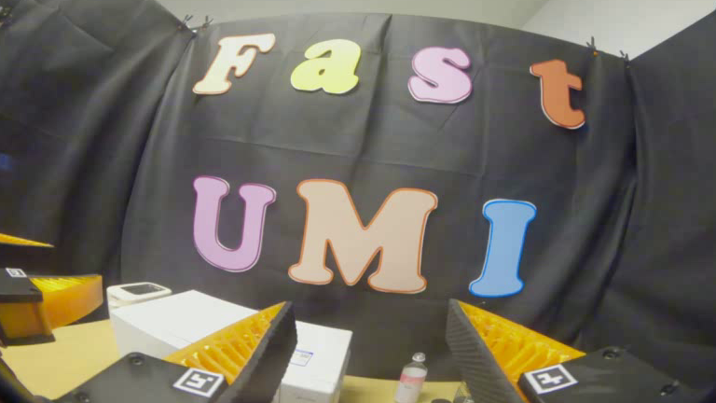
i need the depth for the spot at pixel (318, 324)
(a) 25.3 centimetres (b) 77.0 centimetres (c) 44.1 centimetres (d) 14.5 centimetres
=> b
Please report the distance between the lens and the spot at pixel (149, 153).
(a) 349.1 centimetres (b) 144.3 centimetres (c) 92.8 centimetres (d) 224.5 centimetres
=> c
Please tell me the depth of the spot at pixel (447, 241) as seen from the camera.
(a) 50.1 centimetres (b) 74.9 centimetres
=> b
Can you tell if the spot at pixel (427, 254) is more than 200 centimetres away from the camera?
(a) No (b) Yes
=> a
